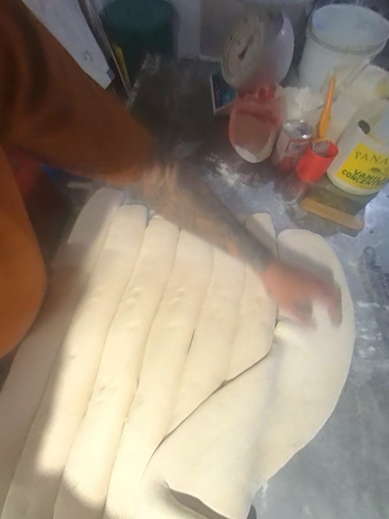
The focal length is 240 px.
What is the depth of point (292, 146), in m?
0.583
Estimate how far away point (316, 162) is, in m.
0.578
